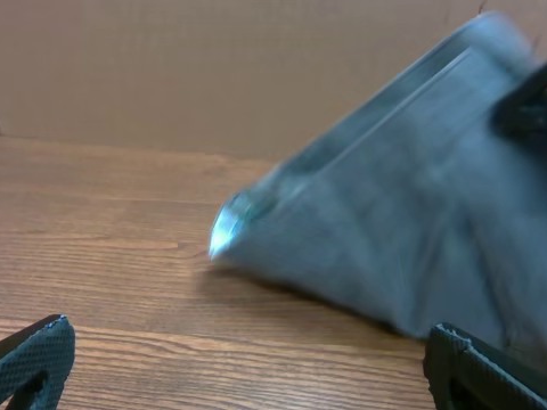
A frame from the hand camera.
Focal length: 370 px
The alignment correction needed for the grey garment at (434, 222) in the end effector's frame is 12 cm right and 5 cm down.
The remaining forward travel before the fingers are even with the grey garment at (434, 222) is 15 cm.
